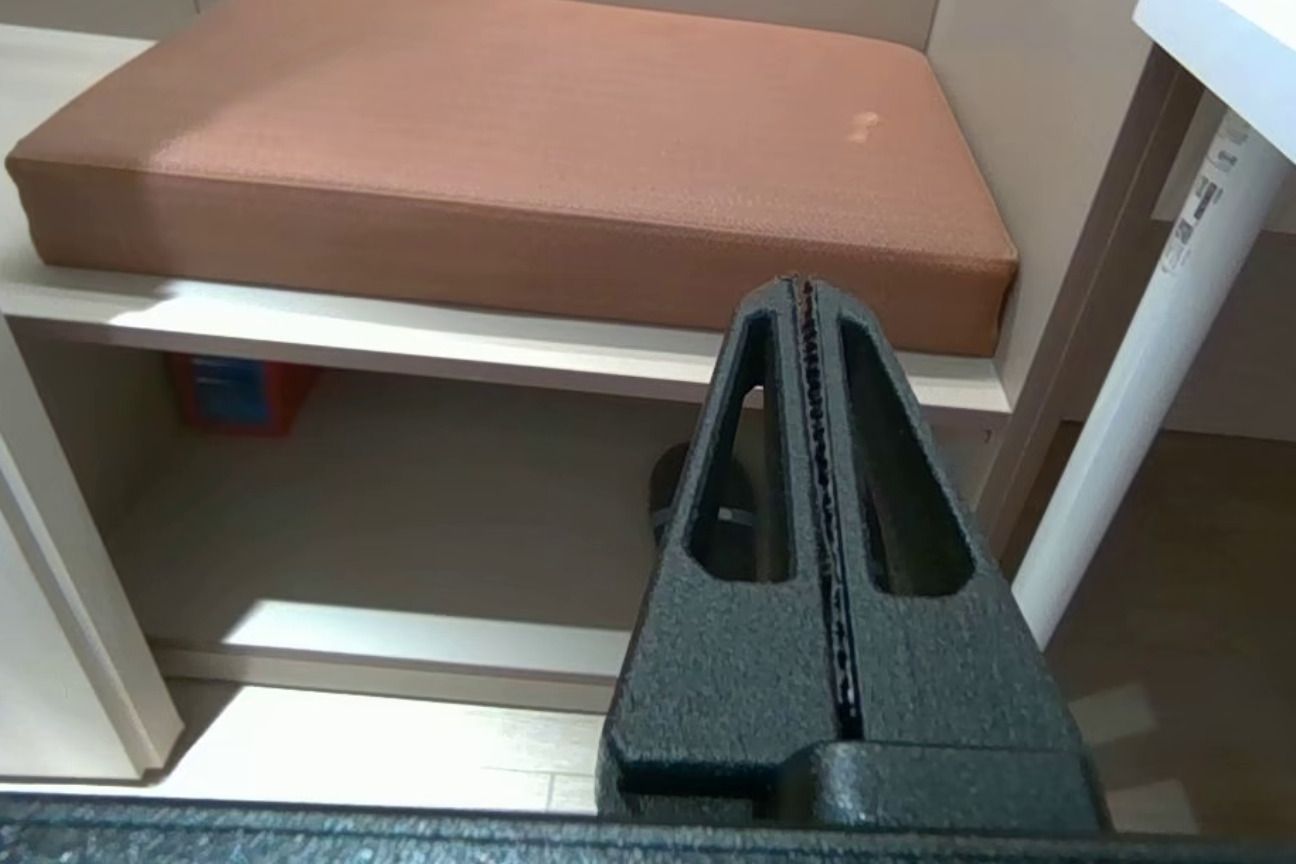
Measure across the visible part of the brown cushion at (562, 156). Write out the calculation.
Physical size ~ 64.8 cm
Edge pixels: (65, 107), (990, 199)
Size in the image = sqrt((990 - 65)**2 + (199 - 107)**2) = 930 px
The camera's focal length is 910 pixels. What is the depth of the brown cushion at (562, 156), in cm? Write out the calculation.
Distance = focal length * physical size / size in the image = 910 * 64.8 / 930 = 63.4 cm
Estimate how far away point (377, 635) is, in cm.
81.7
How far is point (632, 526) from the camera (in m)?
0.938
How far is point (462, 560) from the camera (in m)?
0.885
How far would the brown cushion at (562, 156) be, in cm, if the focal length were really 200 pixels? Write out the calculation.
Distance = focal length * physical size / size in the image = 200 * 64.8 / 930 = 13.9 cm
